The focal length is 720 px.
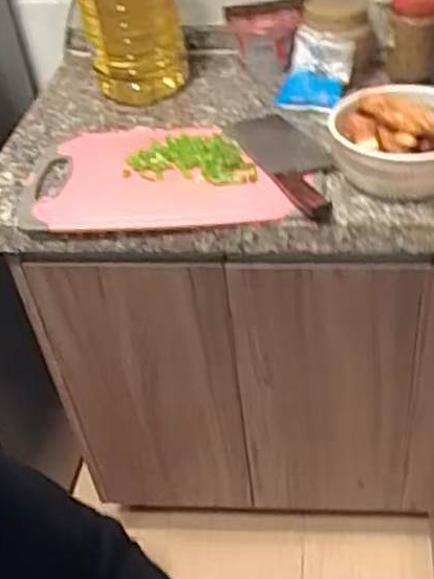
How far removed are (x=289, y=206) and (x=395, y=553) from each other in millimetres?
743

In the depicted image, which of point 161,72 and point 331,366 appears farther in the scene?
point 161,72

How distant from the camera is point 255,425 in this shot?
1.27m

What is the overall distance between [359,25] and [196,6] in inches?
15.02

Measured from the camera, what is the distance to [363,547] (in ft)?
4.52

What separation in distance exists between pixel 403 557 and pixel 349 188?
742mm

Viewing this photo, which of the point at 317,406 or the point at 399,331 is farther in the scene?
the point at 317,406

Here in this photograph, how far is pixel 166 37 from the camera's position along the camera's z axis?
1.32m

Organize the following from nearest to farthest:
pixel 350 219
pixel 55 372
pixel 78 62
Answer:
pixel 350 219 → pixel 55 372 → pixel 78 62

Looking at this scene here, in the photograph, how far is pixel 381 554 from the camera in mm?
1348

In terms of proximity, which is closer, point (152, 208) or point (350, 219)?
point (350, 219)

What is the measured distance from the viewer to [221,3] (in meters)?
1.46

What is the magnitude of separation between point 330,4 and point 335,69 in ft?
0.36

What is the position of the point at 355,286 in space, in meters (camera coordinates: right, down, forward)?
(0.204, -0.004, 1.054)

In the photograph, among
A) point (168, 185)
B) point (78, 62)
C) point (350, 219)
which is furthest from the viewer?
point (78, 62)

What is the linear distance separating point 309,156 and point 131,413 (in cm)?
53.9

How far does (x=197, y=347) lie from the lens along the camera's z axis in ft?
3.85

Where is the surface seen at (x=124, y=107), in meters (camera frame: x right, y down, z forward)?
(-0.156, -0.310, 1.335)

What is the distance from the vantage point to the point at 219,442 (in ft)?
4.32

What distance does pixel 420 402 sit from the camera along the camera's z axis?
1154mm

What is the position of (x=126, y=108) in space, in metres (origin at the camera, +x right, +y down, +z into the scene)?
(-0.152, -0.307, 1.329)

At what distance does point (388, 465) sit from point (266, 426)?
24.2 cm

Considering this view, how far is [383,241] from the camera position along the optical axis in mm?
983
